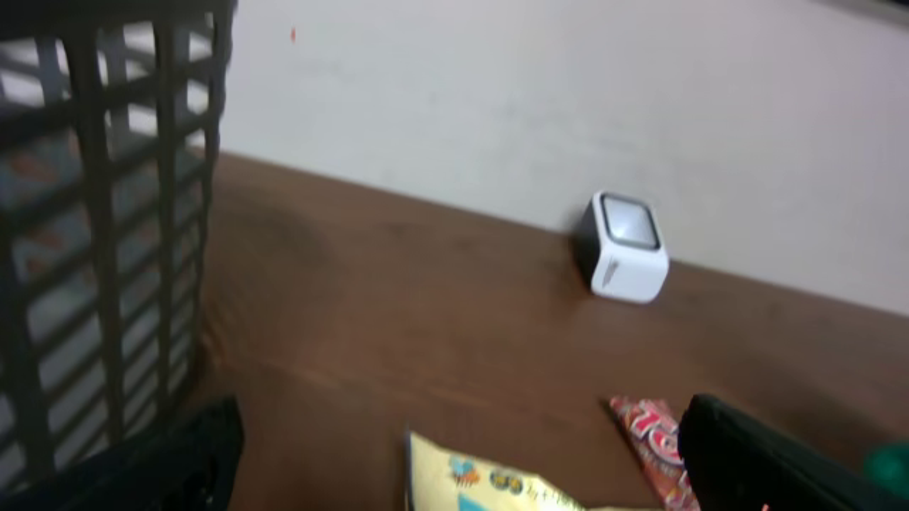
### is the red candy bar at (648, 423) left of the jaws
no

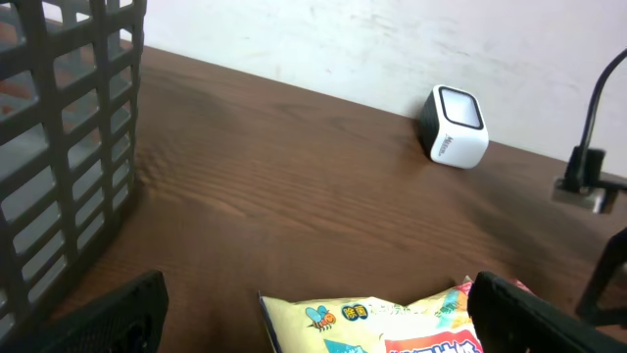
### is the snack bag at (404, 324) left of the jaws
no

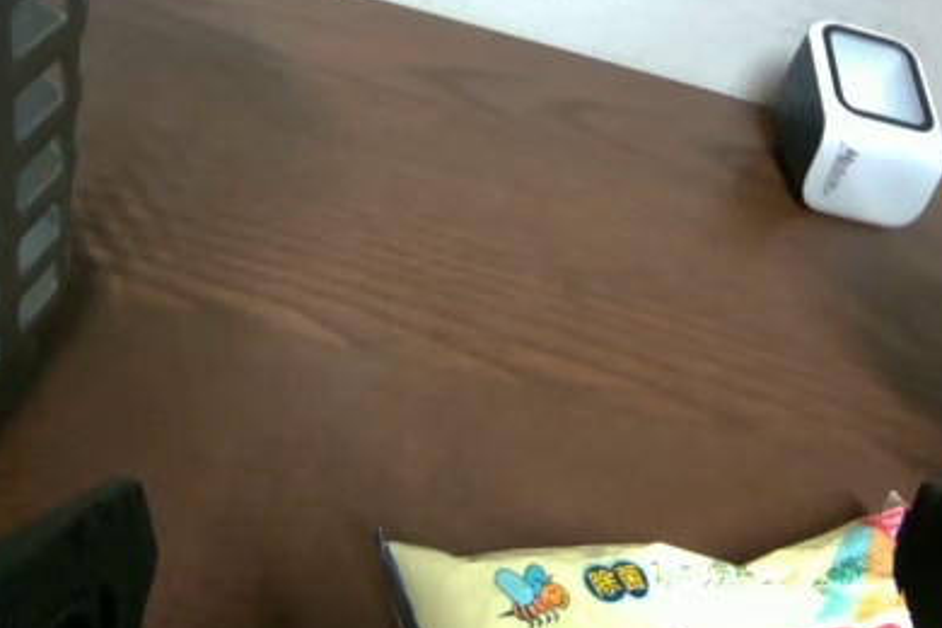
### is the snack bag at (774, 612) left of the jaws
no

